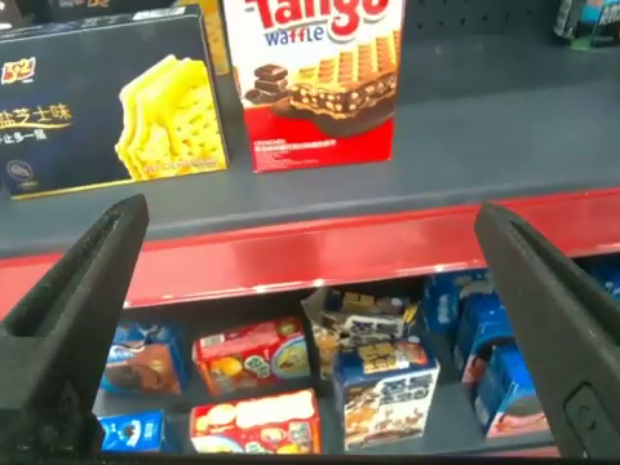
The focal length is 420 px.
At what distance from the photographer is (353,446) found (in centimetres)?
55.0

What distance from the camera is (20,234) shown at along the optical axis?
0.272 metres

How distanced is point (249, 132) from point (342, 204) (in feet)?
0.257

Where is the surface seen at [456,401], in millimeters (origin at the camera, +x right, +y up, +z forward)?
(203, -235, 599)

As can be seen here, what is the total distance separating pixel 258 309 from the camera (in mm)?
621

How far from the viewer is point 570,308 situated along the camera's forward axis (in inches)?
3.29

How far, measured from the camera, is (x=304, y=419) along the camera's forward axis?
50.0cm

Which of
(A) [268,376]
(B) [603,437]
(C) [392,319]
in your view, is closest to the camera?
(B) [603,437]

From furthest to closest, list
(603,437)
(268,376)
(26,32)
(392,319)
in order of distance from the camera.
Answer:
(268,376)
(392,319)
(26,32)
(603,437)

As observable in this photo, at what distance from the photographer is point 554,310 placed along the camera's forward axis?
87 mm

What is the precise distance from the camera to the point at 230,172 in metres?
0.304

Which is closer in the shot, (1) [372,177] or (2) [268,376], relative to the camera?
(1) [372,177]

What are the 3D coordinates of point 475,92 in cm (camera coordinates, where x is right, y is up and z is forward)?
(14.5, 12.4, 38.4)

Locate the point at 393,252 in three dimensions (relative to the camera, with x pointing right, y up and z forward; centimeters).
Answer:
(5.2, -1.3, 27.3)

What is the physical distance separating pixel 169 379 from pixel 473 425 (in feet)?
1.408

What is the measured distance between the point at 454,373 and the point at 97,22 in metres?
0.610

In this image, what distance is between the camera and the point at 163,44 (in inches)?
9.61

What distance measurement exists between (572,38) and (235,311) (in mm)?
515

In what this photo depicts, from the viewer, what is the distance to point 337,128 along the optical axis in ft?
0.929

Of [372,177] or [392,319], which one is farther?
[392,319]

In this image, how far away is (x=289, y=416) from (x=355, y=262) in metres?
0.309

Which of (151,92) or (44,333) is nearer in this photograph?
(44,333)

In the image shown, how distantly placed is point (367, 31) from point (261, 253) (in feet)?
0.477
